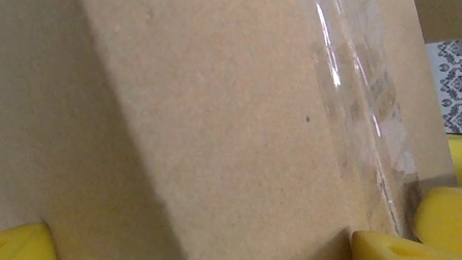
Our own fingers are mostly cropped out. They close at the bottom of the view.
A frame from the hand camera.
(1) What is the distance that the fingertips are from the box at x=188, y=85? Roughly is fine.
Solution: 5 cm, roughly.
